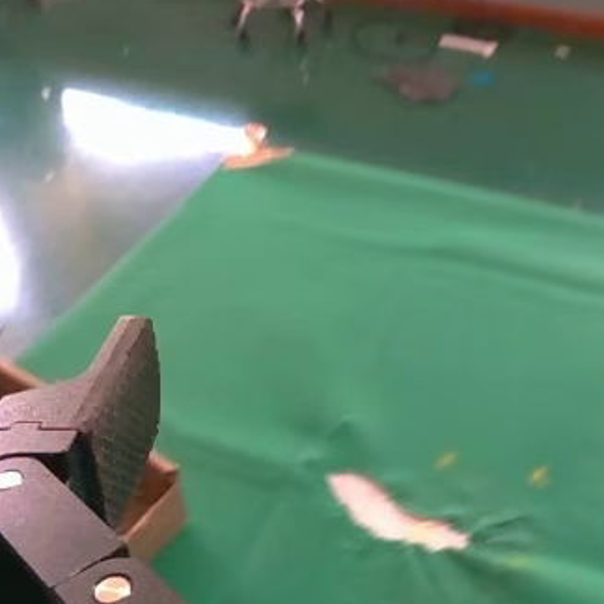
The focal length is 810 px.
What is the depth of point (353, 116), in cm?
260.5
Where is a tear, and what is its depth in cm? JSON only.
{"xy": [366, 500], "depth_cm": 53.4}
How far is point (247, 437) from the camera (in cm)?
57.3
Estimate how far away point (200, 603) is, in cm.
47.7
